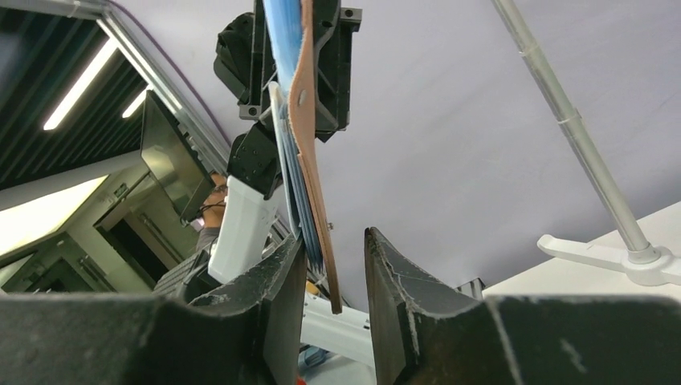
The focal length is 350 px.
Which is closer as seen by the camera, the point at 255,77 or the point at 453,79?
the point at 255,77

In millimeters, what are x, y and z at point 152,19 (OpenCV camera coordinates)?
(-381, -358, 706)

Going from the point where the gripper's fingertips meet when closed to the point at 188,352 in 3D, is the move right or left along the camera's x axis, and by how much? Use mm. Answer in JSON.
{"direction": "left", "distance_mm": 17}

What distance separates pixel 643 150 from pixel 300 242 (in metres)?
0.692

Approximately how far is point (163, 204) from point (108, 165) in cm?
90.2

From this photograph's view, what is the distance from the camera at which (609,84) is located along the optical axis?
553mm

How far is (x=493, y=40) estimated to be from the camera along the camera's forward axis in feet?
1.871

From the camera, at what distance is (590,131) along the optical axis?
1.914 feet

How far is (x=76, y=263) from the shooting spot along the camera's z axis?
4634 mm

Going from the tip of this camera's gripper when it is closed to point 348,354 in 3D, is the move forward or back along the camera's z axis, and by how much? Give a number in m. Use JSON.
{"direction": "forward", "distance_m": 0.303}

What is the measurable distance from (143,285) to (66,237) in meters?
1.180

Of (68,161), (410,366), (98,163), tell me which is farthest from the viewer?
(98,163)

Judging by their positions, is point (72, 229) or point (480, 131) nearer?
point (480, 131)

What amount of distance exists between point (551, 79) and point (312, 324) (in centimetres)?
43.4

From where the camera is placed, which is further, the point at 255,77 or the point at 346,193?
the point at 346,193

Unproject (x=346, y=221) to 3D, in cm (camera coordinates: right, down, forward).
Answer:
(1.7, 6.1, 75.5)

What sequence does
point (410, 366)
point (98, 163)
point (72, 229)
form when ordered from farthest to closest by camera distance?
1. point (72, 229)
2. point (98, 163)
3. point (410, 366)

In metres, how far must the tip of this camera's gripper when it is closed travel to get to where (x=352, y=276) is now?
0.676

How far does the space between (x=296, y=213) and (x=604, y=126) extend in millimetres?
650

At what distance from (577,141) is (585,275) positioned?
9.46 inches

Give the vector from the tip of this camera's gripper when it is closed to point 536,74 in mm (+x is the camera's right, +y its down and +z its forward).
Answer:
(250, -166, 283)

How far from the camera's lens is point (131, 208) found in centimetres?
488.8

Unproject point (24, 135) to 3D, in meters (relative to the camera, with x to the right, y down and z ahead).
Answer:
(-2.620, -0.489, 2.869)

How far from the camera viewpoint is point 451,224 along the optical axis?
0.701m

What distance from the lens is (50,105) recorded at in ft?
9.224

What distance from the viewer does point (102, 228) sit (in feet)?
15.699

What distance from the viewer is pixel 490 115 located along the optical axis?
61.2 cm
